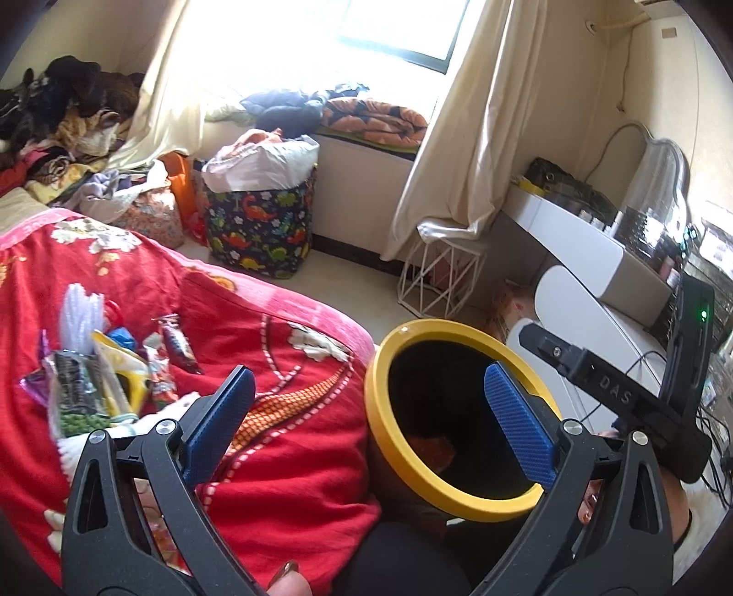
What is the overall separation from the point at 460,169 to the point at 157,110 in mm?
1634

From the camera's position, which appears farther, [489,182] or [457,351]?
[489,182]

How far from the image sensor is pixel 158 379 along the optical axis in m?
0.181

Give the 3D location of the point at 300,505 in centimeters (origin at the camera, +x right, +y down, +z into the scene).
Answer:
(-4.9, 15.8, 16.0)

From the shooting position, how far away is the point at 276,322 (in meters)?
0.304

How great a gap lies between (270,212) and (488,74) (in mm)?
1117

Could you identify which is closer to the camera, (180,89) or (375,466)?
(375,466)

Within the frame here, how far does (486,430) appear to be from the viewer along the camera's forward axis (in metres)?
0.374

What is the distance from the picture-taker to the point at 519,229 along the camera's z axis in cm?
129.5

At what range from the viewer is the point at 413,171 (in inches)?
45.40

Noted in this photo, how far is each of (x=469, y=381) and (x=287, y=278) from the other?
3.518 ft

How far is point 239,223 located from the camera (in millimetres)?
1068

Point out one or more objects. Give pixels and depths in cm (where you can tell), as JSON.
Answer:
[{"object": "red wrapper", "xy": [433, 452], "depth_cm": 40.7}, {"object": "yellow-rimmed bin", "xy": [383, 427], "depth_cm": 21.2}, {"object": "white foam net sleeve", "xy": [85, 317]}, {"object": "red floral blanket", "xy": [284, 449], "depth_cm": 19.6}, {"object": "dark candy wrapper", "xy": [179, 349], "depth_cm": 22.6}]

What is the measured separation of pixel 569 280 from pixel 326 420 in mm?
708

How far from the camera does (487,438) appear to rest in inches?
14.44

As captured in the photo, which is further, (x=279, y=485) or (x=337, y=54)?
(x=337, y=54)

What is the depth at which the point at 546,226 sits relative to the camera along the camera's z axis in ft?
2.585

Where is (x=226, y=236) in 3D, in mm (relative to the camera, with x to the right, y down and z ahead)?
(-615, -241, 1119)
